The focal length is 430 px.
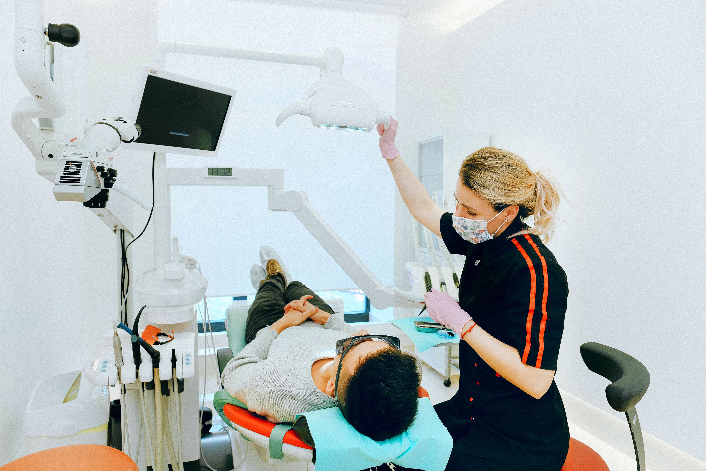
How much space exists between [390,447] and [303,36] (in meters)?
3.21

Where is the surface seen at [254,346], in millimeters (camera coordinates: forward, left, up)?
(1593, 361, -407)

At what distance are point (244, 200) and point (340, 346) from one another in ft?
7.40

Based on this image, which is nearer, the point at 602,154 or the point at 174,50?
the point at 174,50

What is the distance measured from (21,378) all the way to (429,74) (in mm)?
3449

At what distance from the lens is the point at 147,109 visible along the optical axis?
4.52ft

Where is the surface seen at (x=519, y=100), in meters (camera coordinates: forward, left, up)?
(2.98, -1.14, 0.92)

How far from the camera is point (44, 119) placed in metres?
1.29

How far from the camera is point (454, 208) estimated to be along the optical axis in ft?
10.8

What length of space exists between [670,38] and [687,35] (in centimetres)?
8

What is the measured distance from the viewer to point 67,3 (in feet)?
8.27

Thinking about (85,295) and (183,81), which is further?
(85,295)

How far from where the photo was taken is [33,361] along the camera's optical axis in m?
1.82

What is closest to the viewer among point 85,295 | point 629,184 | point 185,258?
point 185,258

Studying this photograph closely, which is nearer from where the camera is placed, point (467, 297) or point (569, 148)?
point (467, 297)

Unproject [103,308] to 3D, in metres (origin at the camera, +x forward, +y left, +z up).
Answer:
(3.13, 1.80, -0.52)

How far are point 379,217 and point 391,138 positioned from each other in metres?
2.21

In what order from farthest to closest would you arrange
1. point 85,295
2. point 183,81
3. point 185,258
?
point 85,295 > point 185,258 > point 183,81

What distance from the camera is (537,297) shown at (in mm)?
1109

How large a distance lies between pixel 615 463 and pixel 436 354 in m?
1.29

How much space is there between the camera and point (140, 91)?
132 centimetres

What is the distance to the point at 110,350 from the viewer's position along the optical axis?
4.31 ft

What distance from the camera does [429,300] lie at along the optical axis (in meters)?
1.40
